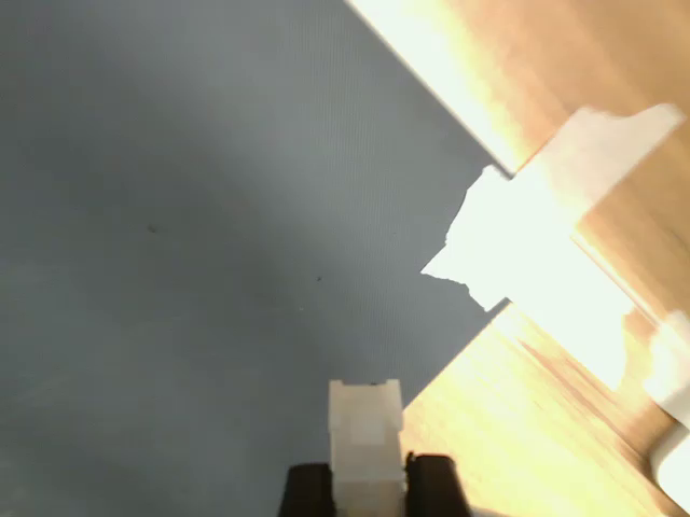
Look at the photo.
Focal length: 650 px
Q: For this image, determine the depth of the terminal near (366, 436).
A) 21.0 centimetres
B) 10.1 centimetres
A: B
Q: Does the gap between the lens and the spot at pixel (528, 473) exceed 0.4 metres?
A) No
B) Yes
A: A
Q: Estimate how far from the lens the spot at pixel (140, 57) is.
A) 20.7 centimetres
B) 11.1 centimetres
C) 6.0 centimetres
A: A
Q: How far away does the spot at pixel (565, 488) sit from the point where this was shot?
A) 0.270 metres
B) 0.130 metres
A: A
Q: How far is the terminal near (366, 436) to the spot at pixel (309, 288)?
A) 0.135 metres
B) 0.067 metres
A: A
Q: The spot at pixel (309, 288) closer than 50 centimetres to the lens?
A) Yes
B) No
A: A
